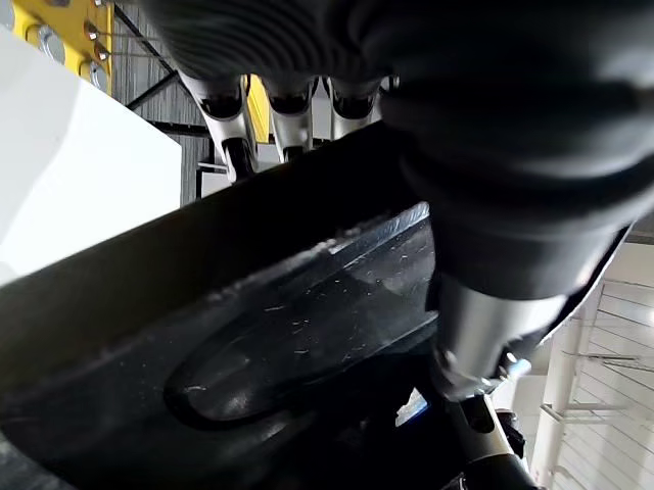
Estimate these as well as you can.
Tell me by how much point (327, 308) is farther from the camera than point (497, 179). 3.3 centimetres.
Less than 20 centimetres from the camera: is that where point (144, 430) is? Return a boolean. True
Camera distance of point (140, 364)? 6.7 centimetres.
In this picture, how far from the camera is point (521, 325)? 6.5 centimetres.
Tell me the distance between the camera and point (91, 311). 6.4 centimetres.
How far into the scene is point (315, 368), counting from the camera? 9.7 centimetres.
